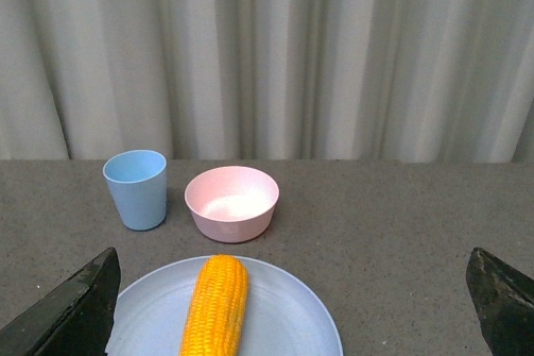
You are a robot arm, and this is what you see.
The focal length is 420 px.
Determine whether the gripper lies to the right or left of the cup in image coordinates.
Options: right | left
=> right
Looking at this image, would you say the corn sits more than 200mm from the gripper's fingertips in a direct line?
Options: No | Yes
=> Yes
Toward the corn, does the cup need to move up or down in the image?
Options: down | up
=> down
